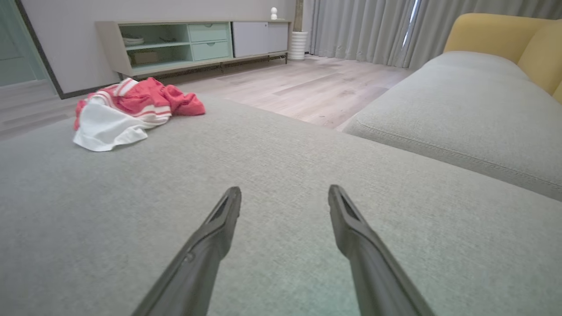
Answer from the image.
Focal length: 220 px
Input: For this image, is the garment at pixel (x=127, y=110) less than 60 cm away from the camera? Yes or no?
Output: yes
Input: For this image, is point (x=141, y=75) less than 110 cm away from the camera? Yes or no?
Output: no
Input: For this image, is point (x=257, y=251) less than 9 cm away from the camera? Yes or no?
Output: no
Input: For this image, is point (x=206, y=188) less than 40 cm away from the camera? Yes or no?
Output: yes
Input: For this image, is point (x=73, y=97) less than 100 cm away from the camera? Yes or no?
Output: no
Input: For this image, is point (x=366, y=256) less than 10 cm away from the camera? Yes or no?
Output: yes
